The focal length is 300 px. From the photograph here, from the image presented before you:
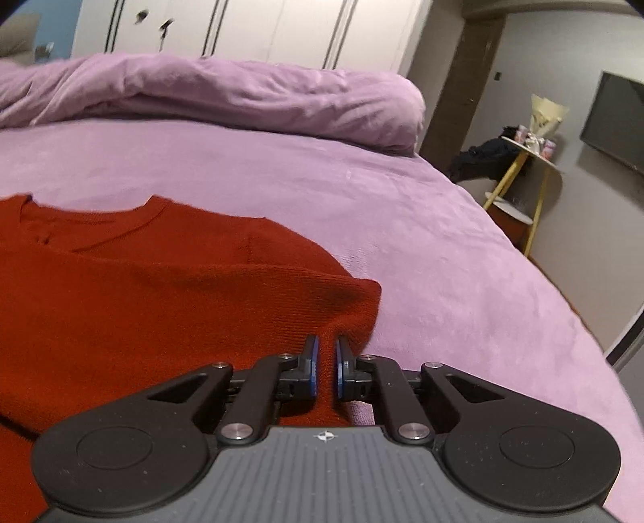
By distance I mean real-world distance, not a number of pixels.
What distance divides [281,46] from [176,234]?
1894mm

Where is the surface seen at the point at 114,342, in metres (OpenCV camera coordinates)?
(-0.108, 0.036, 0.121)

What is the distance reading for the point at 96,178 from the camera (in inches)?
10.15

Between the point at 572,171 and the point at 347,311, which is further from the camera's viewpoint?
the point at 572,171

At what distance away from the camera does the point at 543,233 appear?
1562 mm

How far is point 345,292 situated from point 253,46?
1.976 m

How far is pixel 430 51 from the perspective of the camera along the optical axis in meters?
2.728

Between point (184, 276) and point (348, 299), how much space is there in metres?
0.100

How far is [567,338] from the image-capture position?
0.733ft

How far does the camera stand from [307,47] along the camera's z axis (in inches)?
58.73

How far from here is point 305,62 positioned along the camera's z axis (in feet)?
5.103

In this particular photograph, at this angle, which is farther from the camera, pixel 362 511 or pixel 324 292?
pixel 324 292

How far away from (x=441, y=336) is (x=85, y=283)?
0.237 meters

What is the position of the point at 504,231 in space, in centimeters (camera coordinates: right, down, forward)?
(117.5, -26.9, 170.2)

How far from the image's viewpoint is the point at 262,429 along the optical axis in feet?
0.188

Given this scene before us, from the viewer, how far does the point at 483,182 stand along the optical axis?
1.841m

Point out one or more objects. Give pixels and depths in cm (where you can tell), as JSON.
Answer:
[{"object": "wall TV", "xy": [616, 121]}, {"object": "small yellow-legged side table", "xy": [513, 171], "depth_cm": 148.9}, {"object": "cardigan", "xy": [141, 290], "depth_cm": 15.1}]

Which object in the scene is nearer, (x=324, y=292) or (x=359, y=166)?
(x=324, y=292)
